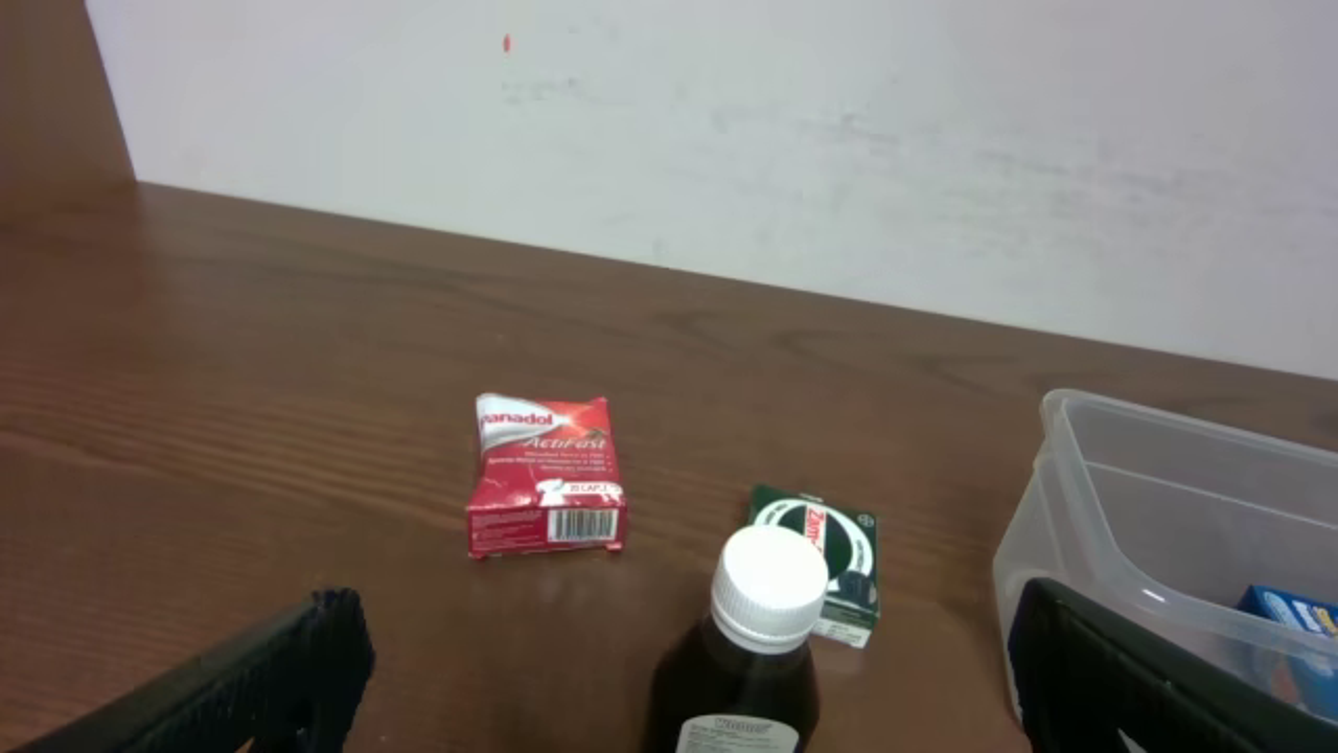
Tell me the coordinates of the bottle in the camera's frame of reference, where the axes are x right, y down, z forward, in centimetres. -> (1.7, 8.3, 18.5)
